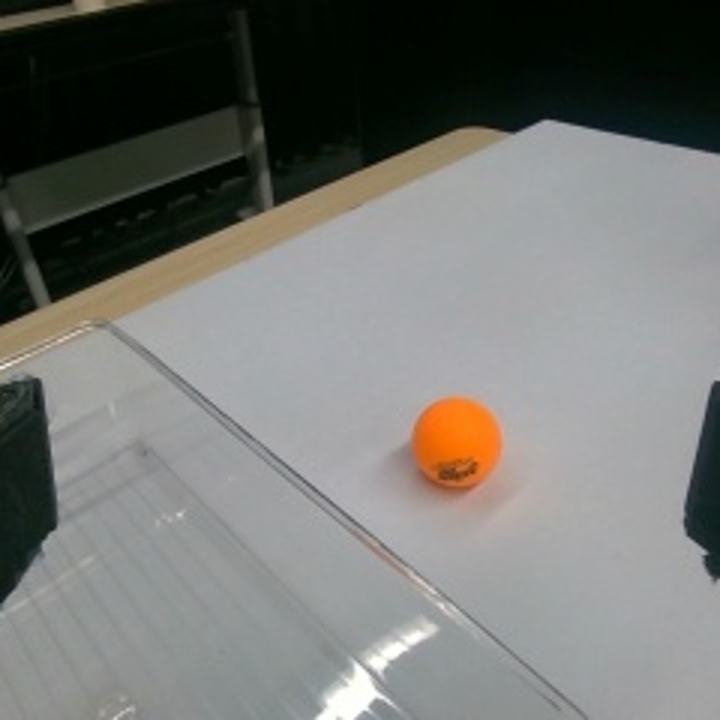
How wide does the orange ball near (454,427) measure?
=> about 3.7 cm
